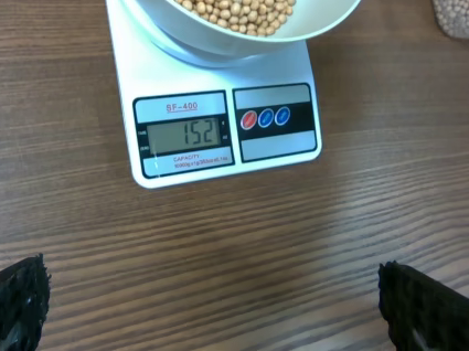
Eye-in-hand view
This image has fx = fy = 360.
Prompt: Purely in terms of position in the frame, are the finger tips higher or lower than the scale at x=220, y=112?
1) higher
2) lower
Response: 2) lower

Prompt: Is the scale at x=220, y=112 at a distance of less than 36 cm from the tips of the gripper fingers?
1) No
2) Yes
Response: 2) Yes

